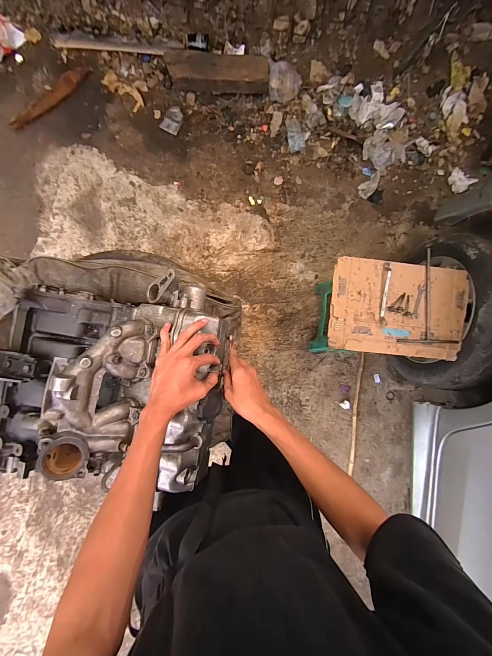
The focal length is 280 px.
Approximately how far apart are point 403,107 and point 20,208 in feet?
5.600

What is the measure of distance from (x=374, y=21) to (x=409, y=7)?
0.124m

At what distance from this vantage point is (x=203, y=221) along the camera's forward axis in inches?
50.25

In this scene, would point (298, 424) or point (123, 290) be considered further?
point (298, 424)

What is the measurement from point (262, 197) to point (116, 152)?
2.188 feet

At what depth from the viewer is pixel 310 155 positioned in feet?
4.162

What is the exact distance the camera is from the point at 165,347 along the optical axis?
479 millimetres

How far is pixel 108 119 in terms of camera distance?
1.215m

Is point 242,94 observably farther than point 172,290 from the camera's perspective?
Yes

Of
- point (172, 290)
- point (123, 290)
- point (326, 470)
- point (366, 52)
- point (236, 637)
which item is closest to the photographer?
point (236, 637)

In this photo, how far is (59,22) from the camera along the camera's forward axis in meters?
1.136

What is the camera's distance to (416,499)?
99.5 centimetres

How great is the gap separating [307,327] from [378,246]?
507mm

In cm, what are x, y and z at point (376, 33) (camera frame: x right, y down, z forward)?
(51.9, -116.7, 111.2)

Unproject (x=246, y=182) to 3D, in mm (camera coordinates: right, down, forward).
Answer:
(1, -661, 1274)

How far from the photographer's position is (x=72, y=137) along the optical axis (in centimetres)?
120.7

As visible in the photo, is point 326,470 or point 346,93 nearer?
point 326,470

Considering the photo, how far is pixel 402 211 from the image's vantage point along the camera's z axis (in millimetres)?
1311

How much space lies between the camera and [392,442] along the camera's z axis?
1321 mm

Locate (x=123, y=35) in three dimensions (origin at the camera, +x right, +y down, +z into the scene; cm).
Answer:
(-49.9, -119.0, 114.1)

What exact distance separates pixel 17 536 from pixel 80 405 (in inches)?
49.33

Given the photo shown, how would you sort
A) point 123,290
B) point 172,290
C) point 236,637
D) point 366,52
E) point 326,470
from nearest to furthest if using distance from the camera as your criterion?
point 236,637, point 326,470, point 172,290, point 123,290, point 366,52

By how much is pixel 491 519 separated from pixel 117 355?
1.007 metres
